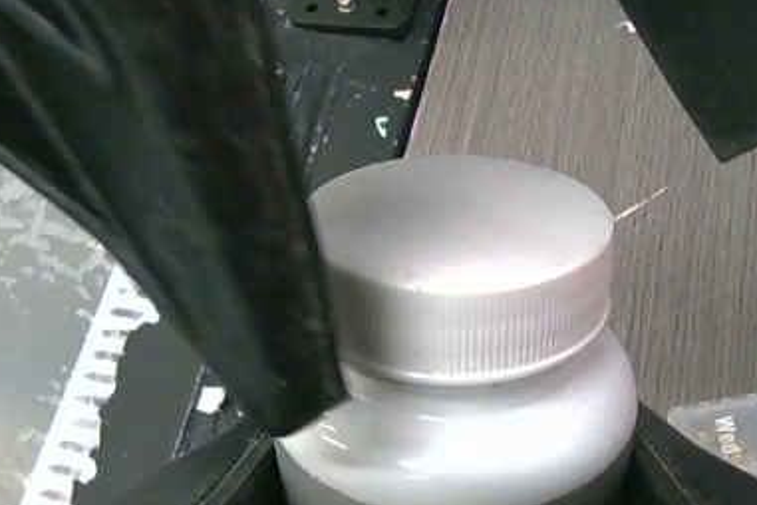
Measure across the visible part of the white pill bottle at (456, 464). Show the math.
Physical size ~ 4.4 cm
Edge pixels: (281, 441), (620, 486)
Apparent size = sqrt((620 - 281)**2 + (486 - 441)**2) = 342 px
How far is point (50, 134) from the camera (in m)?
0.074
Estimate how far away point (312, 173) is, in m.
0.387
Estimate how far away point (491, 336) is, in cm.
8.6
